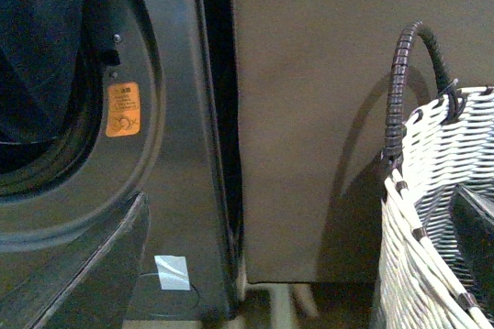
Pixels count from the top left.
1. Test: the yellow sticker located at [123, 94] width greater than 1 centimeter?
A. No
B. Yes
B
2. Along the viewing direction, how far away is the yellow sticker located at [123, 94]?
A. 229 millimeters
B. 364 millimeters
B
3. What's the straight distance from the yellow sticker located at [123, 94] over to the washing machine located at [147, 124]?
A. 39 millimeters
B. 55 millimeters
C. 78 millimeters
A
